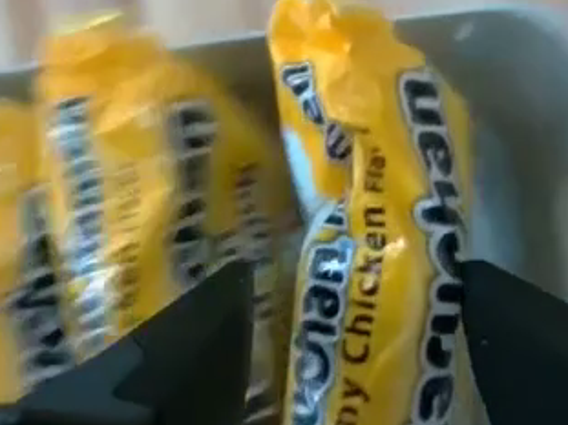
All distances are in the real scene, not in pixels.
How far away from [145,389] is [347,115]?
60 millimetres

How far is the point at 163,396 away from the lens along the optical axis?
0.061 metres

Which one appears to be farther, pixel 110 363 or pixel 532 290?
pixel 532 290

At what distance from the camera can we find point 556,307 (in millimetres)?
84

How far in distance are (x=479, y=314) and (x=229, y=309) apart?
41mm

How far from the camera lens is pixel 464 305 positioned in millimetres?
102

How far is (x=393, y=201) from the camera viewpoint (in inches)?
4.01

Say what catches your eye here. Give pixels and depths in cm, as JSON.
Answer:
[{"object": "yellow Maruchan packet", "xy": [368, 201], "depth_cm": 10.2}]

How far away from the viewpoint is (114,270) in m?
0.119

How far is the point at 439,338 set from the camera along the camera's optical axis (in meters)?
0.100

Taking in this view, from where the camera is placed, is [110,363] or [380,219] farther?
[380,219]

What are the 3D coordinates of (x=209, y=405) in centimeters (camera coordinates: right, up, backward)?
(-0.9, -2.4, -7.5)

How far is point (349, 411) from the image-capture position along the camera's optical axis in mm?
101

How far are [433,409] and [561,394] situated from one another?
32 mm

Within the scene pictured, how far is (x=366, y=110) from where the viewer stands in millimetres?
104

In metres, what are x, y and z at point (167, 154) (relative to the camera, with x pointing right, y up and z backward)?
(-0.024, 0.012, -0.121)

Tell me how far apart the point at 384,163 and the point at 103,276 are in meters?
0.060

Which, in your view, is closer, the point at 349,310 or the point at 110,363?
the point at 110,363
